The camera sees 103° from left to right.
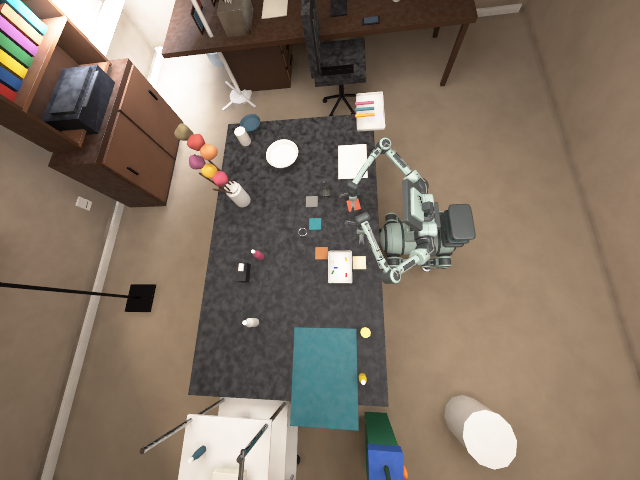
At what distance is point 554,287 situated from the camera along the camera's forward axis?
87.25 inches

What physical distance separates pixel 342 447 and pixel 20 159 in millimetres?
3655

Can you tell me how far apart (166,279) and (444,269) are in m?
2.792

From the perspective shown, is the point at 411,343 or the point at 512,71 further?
the point at 512,71

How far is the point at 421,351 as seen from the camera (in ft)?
7.210

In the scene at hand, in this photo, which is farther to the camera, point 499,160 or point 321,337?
point 499,160

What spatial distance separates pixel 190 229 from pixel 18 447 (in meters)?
2.280

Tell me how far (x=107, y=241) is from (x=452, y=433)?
379.2 centimetres

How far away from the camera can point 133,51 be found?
3.397 m

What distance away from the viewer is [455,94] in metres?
2.916

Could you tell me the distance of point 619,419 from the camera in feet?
6.251

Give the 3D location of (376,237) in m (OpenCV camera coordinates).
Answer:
(0.394, -0.017, 1.780)

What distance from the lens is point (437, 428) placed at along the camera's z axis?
2.026m

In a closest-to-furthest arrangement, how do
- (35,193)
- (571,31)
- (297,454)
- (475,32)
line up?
(297,454) → (35,193) → (571,31) → (475,32)

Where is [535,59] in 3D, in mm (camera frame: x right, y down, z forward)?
(2466, -2065, 2922)

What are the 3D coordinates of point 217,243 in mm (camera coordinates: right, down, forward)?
(-769, 26, 1916)

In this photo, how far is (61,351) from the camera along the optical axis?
2493 mm

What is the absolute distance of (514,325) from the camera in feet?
7.116

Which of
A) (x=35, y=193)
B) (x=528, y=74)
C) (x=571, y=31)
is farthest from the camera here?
(x=528, y=74)

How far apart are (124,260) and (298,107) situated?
2.668 metres

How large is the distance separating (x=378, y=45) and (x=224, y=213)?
3.021 m

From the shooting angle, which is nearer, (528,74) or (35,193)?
(35,193)

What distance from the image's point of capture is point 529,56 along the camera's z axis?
9.657ft
